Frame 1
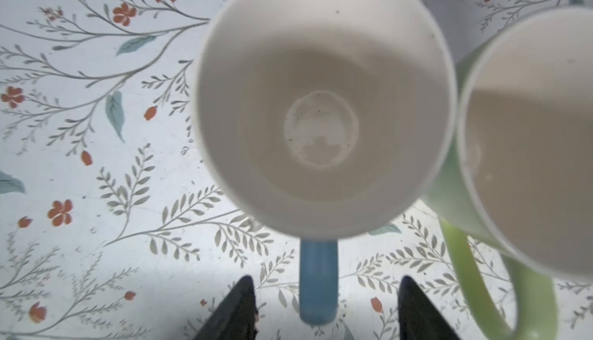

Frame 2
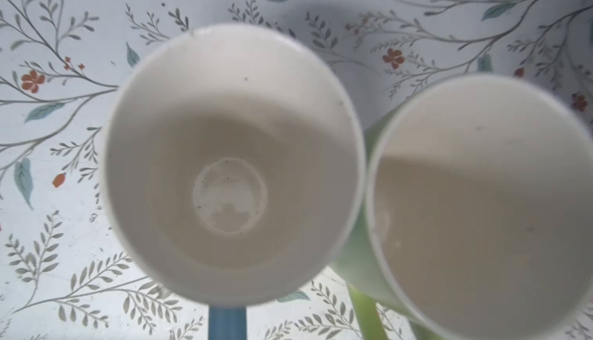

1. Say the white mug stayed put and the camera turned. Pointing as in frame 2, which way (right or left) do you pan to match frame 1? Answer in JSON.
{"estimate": "left"}
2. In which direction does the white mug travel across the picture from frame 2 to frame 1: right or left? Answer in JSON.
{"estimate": "right"}
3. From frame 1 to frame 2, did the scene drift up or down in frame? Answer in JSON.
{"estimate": "down"}
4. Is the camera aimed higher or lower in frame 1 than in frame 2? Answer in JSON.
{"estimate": "lower"}
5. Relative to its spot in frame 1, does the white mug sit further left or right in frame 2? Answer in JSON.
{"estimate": "left"}
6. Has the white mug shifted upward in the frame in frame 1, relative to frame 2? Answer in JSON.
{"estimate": "yes"}
